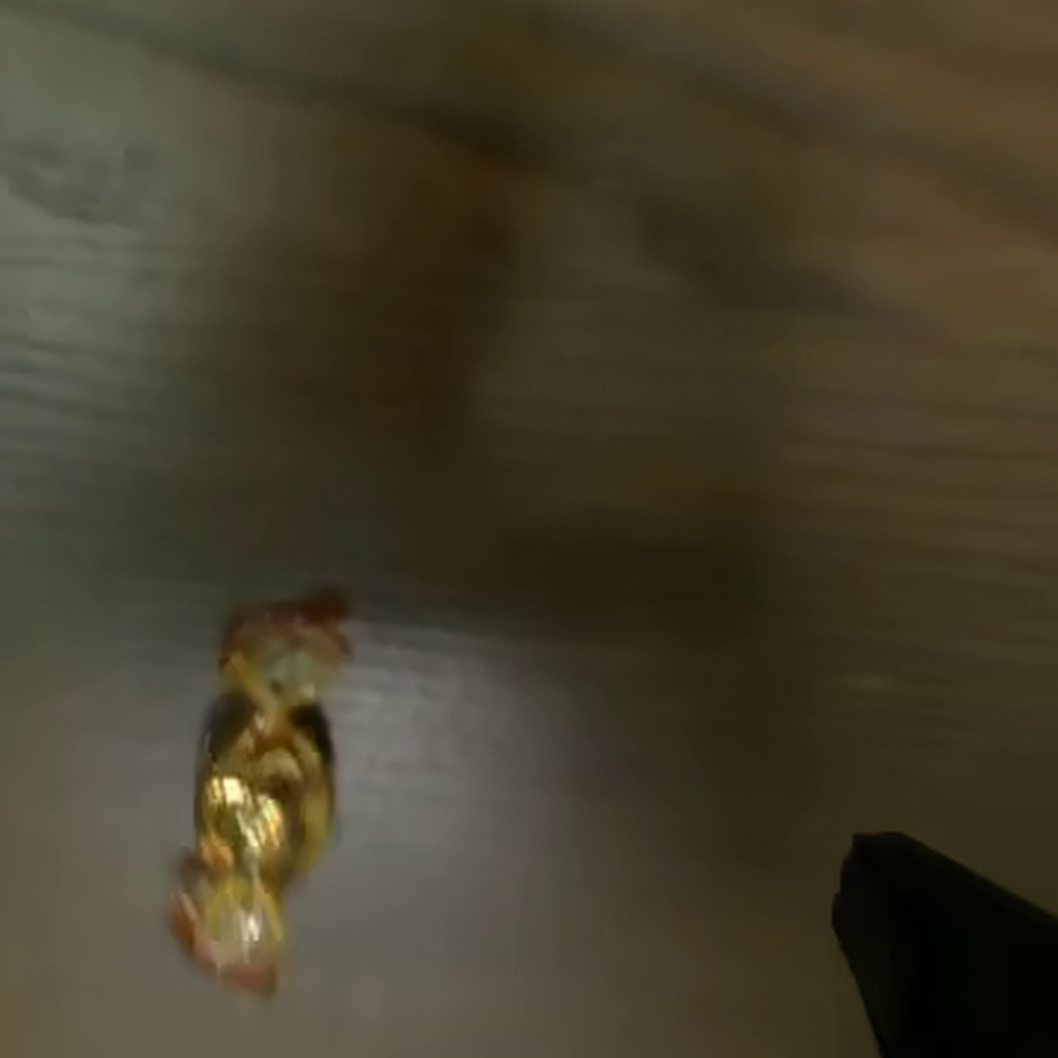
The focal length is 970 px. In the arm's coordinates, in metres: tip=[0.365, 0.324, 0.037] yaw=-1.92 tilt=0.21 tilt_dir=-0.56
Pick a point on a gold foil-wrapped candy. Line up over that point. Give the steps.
Gold foil-wrapped candy: pixel (263, 792)
Spot straight below the gripper: (392, 645)
Gap right in the image ≈ -0.019 m
Gap up in the image ≈ -0.016 m
Image right, in the arm's axes = (cos(yaw), sin(yaw)) = (cos(-1.92), sin(-1.92)) = (-0.342, -0.940)
Image up, in the arm's axes = (-sin(yaw), cos(yaw)) = (0.940, -0.342)
Move = gap right × image right + gap up × image up = -0.019 × (-0.342, -0.940) + (-0.016) × (0.940, -0.342) = (-0.009, 0.023) m
Goal = tip + move = (0.365, 0.324) + (-0.009, 0.023) = (0.356, 0.347) m
Distance to move = √((-0.009)² + 0.023²) = 0.025 m
Lined up already (within 0.02 m)? 0.025 ≥ 0.02, so no
